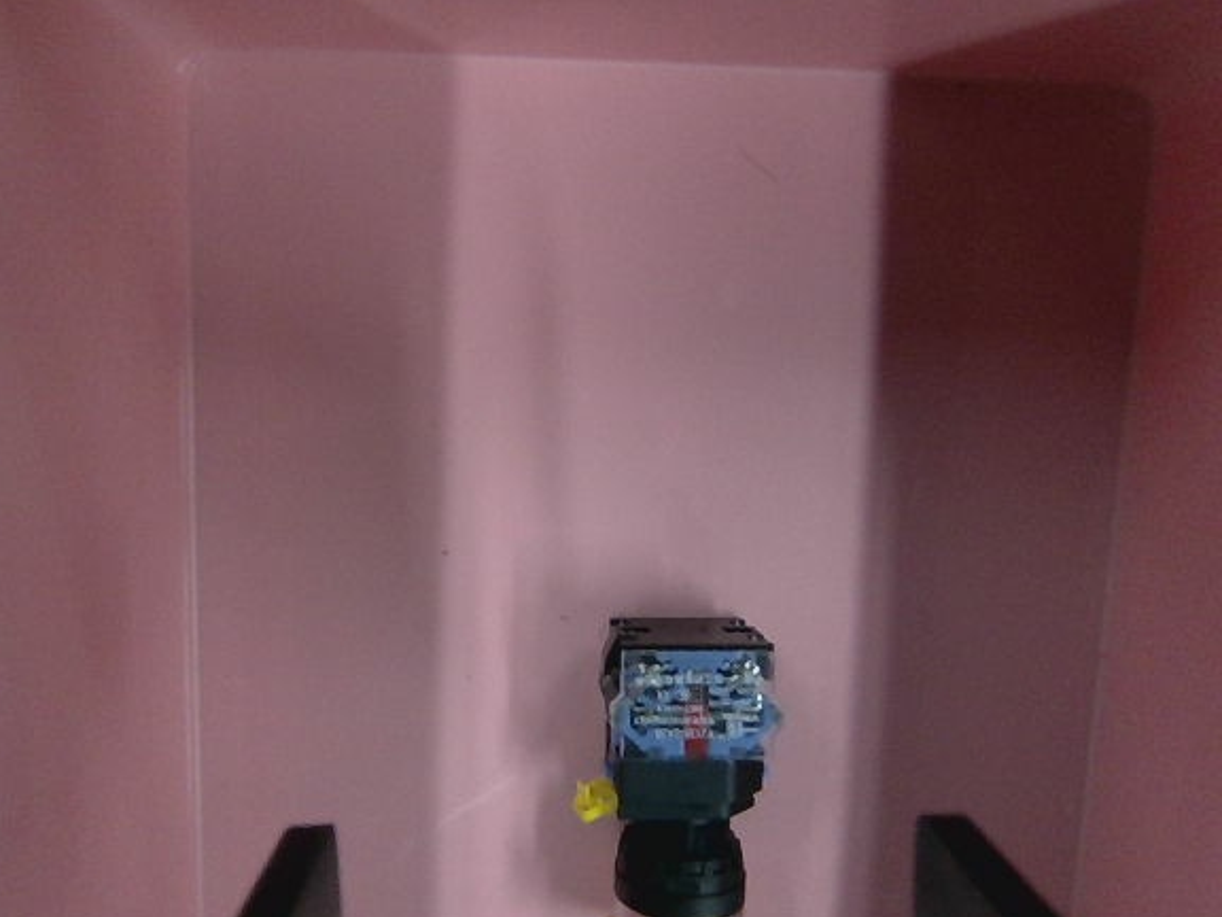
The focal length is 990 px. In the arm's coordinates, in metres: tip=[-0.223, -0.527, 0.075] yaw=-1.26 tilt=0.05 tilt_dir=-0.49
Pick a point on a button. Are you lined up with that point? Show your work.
Button: at (690, 797)
Where the gripper would land: (602, 769)
Error right in the picture ≈ 0.016 m
Error up in the picture ≈ -0.004 m
Picture right, in the arm's axes = (cos(yaw), sin(yaw)) = (cos(-1.26), sin(-1.26)) = (0.306, -0.952)
Picture up, in the arm's axes = (-sin(yaw), cos(yaw)) = (0.952, 0.306)
Move = error right * picture right + error up * picture up = 0.016 * (0.306, -0.952) + (-0.004) * (0.952, 0.306) = (0.001, -0.016) m
Goal = tip + move = (-0.223, -0.527) + (0.001, -0.016) = (-0.222, -0.543) m
Distance to move = sqrt(0.001^2 + (-0.016)^2) = 0.016 m
Lined up (within 0.02 m)? 0.016 < 0.02, so yes
